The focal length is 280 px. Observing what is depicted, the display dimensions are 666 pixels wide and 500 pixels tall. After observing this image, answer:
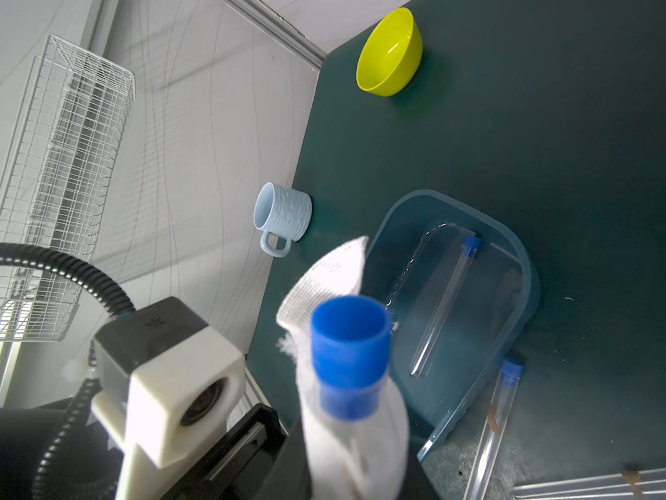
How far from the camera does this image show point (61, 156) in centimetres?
46.6

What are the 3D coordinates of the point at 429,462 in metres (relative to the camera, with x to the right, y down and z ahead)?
(0.097, 0.196, 0.277)

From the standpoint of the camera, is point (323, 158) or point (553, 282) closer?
point (553, 282)

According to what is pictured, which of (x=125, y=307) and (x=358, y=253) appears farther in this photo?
(x=125, y=307)

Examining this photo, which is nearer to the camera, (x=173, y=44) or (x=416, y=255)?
(x=416, y=255)

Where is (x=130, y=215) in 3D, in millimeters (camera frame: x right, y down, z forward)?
(-383, -62, 545)

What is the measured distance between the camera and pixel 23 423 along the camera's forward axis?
5.35 inches

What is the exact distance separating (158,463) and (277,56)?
2.439 feet

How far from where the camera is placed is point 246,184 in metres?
0.650

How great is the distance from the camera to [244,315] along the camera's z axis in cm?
68.7

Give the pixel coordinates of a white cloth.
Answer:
(349,432)

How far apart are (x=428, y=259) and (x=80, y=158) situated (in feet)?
1.892

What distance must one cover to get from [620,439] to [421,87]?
417 mm

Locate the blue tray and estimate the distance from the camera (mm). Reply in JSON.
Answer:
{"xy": [526, 277], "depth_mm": 218}

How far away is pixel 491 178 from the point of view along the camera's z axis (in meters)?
0.298

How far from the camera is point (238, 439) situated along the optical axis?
143 millimetres

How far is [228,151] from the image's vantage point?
2.043 ft

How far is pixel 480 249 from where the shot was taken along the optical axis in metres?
0.287

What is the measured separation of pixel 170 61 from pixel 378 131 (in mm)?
429
